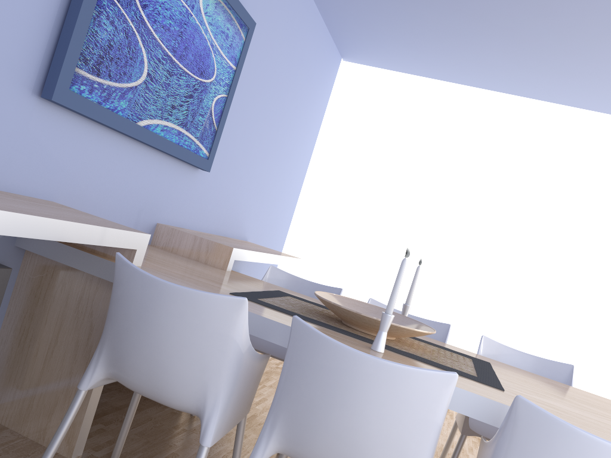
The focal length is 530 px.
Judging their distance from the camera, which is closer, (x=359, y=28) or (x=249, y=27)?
(x=249, y=27)

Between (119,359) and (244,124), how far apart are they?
2176 mm

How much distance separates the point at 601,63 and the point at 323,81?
2.14m

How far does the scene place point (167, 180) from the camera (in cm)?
278

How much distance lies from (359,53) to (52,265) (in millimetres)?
3500

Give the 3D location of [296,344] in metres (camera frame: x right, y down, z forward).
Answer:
(-0.02, 0.30, 1.39)

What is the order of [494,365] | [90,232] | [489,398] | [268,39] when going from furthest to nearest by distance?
[268,39] → [494,365] → [90,232] → [489,398]

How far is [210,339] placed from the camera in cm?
145

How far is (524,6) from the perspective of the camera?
315cm

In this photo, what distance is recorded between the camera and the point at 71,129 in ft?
6.75

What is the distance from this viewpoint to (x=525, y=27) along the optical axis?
3.38 m

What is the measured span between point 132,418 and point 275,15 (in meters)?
2.59

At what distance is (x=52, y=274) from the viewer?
1.97 meters

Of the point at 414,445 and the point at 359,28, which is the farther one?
the point at 359,28

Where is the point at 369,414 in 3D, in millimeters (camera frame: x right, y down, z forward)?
(156, 453, 1291)

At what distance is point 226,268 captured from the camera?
268 centimetres

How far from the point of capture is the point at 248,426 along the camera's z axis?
267cm

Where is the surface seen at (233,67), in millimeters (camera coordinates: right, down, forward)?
(-404, -900, 2950)

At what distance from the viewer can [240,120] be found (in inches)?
133

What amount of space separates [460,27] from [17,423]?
3439mm

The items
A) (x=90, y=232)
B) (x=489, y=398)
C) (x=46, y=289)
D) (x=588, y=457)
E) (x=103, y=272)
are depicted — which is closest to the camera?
(x=588, y=457)

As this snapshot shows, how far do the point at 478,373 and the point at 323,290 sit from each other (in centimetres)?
121
